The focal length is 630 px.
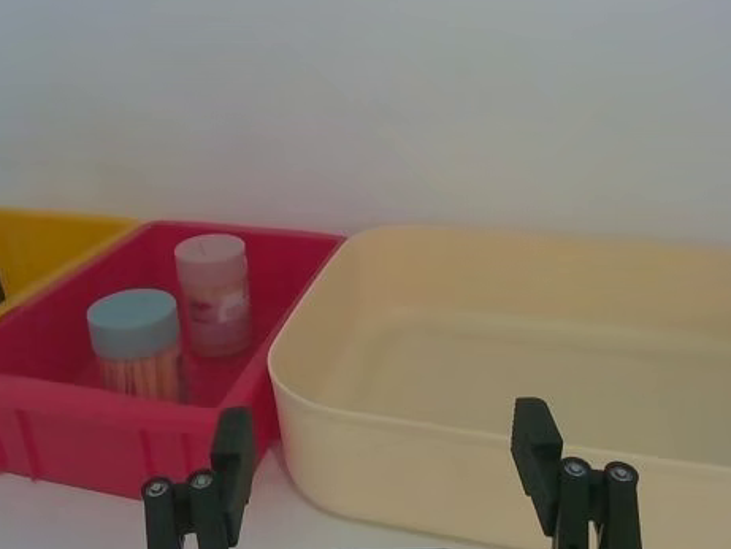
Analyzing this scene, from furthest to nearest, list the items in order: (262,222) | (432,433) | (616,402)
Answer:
(262,222)
(616,402)
(432,433)

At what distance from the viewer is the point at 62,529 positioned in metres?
0.317

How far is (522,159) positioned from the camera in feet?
1.568

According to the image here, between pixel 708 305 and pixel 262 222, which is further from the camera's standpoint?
pixel 262 222

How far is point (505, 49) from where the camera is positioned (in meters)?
0.449

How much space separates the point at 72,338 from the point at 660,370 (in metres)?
0.399

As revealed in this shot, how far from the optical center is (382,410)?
40.4 cm

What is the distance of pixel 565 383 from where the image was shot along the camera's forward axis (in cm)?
42.1

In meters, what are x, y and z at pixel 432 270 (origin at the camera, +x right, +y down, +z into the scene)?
(0.052, -0.003, 0.492)

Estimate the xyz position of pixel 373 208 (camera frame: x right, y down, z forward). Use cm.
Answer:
(0.7, -5.6, 53.3)

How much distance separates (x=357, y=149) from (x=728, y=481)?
358mm

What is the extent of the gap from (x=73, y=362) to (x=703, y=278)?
0.441 m

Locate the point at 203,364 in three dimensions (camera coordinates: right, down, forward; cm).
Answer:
(-11.5, 6.4, 43.9)

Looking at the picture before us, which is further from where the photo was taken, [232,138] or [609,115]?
[232,138]

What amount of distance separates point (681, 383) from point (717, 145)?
16.7cm

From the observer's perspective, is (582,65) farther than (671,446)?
Yes

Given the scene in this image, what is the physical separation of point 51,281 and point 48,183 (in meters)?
0.261

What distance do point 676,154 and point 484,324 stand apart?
18.4 cm

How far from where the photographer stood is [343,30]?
1.562ft

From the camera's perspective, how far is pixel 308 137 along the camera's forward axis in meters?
0.523

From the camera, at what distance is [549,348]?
0.457 meters

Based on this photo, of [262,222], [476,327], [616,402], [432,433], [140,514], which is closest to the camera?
[432,433]

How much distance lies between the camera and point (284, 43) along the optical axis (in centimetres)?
49.3
